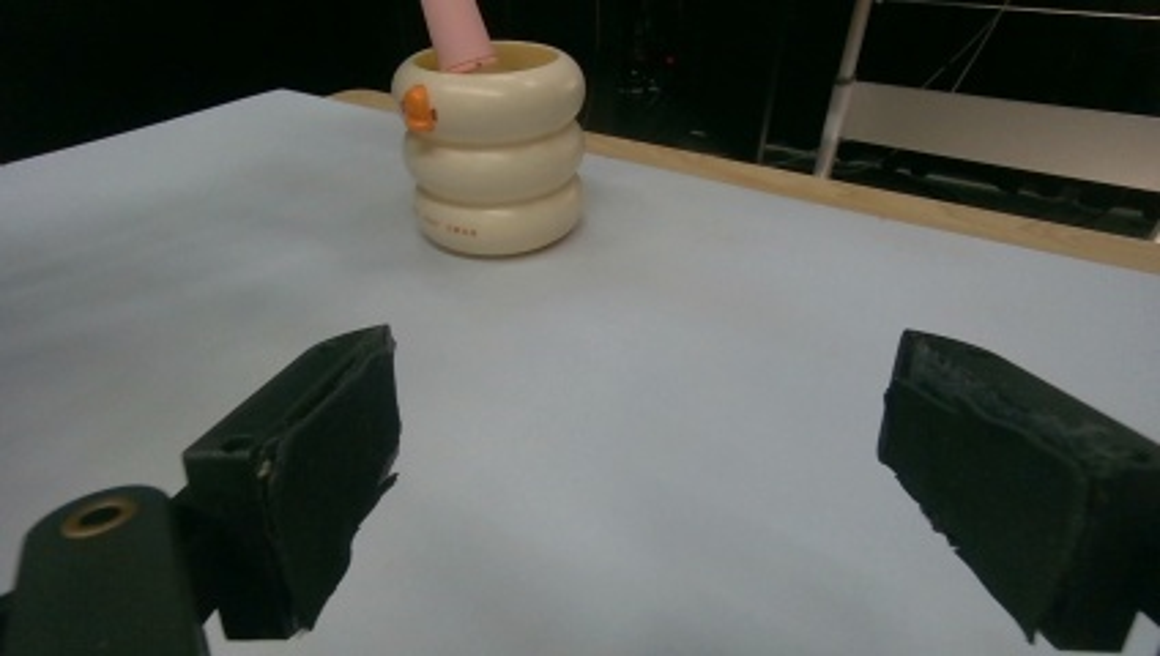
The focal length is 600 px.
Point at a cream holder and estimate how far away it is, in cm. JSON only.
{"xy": [493, 148], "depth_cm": 30.0}
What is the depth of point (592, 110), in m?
1.58
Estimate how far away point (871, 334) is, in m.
0.28
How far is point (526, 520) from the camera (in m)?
0.20
